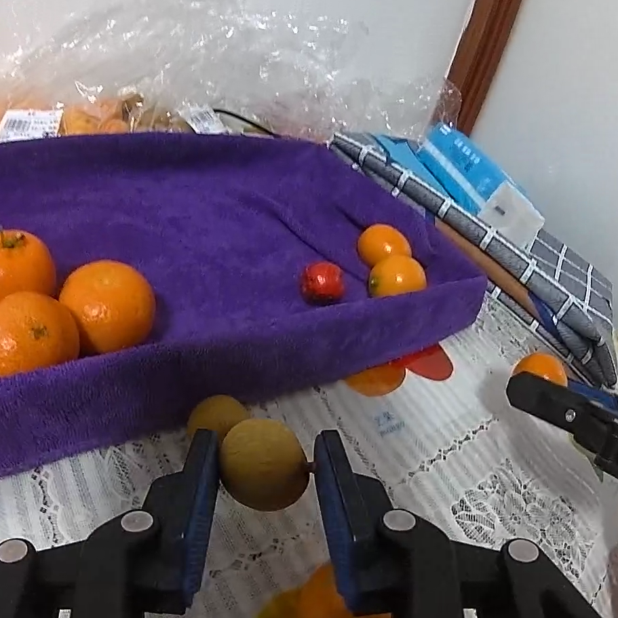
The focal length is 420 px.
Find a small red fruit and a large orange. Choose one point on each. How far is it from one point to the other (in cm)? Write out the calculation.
Small red fruit: at (323, 279), depth ≈ 21.6 cm
Large orange: at (10, 261), depth ≈ 13.9 cm
Gap across the image ≈ 13.0 cm
Depth gap = 21.6 - 13.9 = 7.7 cm
Straight-line distance = √(gap across the image² + depth gap²) = √(13.0² + 7.7²) = 15.1 cm
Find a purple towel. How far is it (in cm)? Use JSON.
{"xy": [222, 221], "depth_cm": 26.6}
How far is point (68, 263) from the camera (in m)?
0.197
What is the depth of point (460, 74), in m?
0.555
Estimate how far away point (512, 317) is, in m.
0.298
